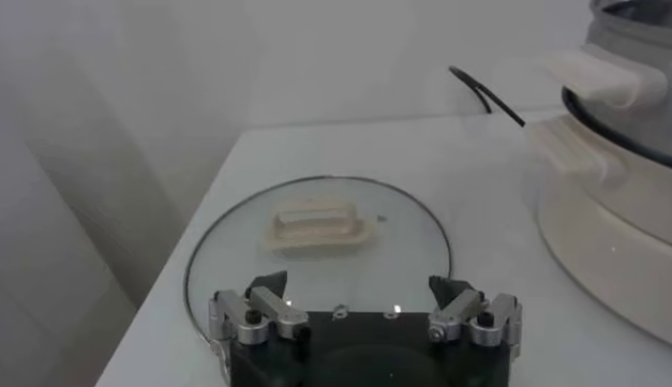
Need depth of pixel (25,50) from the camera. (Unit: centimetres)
58.3 centimetres

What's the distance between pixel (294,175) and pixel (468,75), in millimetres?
337 millimetres

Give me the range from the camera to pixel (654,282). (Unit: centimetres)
25.5 centimetres

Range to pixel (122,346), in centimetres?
32.6 centimetres

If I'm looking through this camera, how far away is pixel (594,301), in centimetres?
31.1 centimetres

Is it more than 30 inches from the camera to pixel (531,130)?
No

